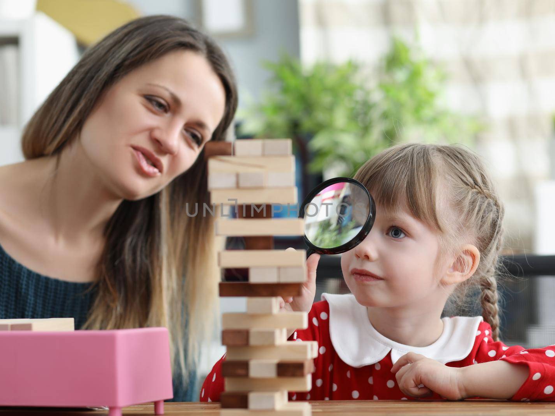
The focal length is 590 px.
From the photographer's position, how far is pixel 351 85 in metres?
2.76

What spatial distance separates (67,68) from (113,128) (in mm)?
1132

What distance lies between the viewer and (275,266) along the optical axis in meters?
0.64

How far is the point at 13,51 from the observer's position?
2.02 metres

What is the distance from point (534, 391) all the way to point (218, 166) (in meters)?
0.53

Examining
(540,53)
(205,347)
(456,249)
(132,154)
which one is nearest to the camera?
(456,249)

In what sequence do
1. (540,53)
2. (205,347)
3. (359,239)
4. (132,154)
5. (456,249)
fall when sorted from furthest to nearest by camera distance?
(540,53) > (205,347) > (132,154) > (456,249) > (359,239)

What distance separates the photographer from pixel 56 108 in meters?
1.37

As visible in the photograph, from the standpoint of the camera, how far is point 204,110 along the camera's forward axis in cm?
124

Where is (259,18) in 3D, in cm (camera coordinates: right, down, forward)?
(-10, -103, 319)

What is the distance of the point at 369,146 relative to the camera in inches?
105

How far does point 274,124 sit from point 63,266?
1593 millimetres

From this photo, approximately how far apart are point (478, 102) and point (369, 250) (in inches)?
95.1

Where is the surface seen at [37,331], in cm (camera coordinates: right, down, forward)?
(-27, 14, 66)

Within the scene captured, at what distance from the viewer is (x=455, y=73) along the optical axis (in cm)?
307

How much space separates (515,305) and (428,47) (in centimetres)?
215

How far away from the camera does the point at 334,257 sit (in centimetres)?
134

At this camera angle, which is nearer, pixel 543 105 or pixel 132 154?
pixel 132 154

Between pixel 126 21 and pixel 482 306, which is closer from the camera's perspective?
pixel 482 306

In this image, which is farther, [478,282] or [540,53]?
[540,53]

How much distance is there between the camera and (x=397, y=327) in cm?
104

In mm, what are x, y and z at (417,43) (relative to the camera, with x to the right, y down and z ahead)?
(713, -837, 2992)

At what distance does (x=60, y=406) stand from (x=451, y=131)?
96.8 inches
